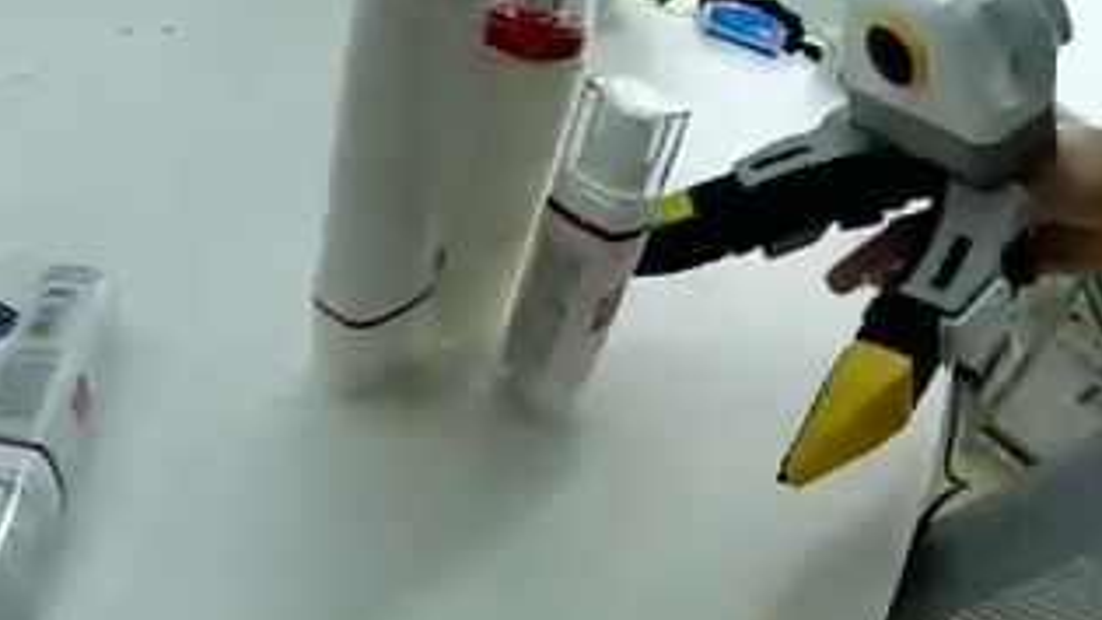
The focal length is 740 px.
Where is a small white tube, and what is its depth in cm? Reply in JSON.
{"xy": [624, 138], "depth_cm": 20.0}
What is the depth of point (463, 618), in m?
0.203
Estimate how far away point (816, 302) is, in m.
0.399
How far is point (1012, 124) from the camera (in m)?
0.180
